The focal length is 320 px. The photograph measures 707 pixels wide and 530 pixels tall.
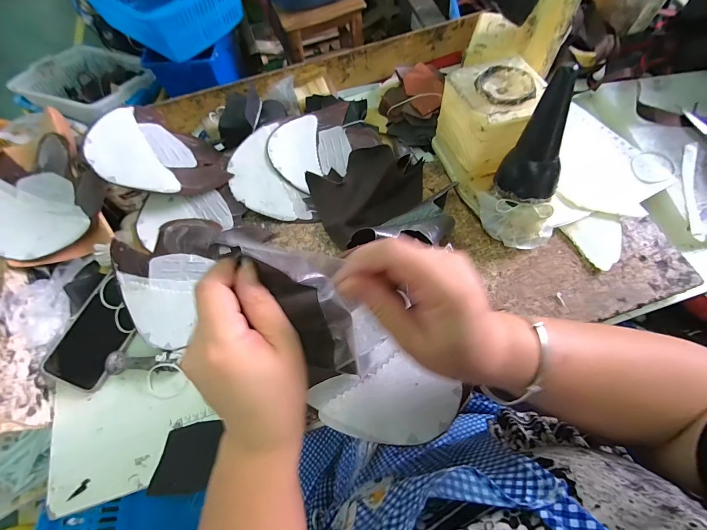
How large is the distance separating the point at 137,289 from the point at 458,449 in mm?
428

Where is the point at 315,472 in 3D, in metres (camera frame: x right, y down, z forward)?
(-0.056, 0.306, 0.474)

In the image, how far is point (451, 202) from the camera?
47.0cm

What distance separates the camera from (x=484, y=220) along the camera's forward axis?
1.415ft

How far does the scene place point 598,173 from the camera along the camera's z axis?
50.8 centimetres

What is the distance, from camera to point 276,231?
0.468 metres

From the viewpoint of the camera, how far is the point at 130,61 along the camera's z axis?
1.339 metres

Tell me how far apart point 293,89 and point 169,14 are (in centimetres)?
77.5

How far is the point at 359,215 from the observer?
0.449 metres

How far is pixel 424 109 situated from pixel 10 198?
2.011 ft

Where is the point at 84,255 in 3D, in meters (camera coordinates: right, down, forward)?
(-0.378, -0.013, 0.453)

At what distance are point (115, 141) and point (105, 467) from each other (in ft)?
1.354

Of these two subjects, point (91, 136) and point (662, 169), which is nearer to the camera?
point (91, 136)

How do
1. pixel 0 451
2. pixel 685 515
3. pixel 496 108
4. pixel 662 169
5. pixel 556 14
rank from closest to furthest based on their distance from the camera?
pixel 685 515 < pixel 496 108 < pixel 556 14 < pixel 662 169 < pixel 0 451

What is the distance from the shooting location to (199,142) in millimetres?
519

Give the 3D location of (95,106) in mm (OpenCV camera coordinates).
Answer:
(-929, -572, 1159)

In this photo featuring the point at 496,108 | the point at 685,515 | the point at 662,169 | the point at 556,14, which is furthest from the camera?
the point at 662,169

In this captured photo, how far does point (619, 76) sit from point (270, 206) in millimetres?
648

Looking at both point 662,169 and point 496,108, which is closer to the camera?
point 496,108

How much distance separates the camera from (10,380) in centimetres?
37.4

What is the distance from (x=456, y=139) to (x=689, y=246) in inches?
14.10

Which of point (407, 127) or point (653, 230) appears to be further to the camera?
point (407, 127)

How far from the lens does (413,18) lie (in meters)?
1.561
